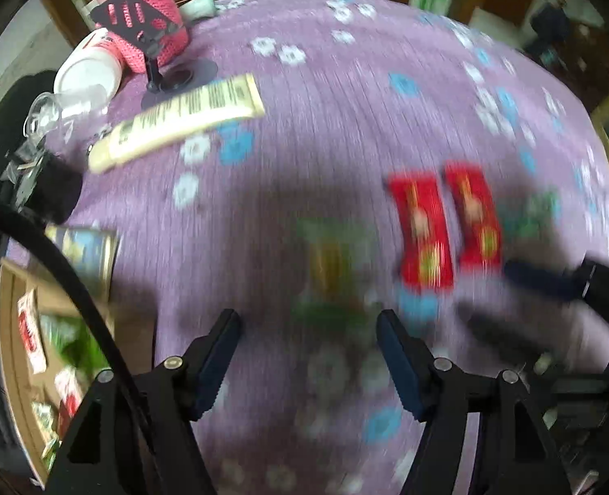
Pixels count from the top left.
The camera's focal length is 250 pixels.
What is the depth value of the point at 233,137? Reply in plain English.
Its depth is about 151 millimeters.
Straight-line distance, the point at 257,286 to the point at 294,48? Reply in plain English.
204 millimeters
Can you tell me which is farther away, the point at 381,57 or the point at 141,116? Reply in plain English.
It would be the point at 381,57.
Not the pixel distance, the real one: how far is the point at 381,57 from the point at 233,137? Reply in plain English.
My estimate is 152 millimeters.
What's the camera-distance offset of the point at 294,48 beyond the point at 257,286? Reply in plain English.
Looks like 45 millimeters.
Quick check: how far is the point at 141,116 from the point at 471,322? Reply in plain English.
I'd say 260 millimeters.
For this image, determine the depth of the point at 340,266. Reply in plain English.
Roughly 128 millimeters.
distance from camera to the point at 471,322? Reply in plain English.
Around 117 millimeters.
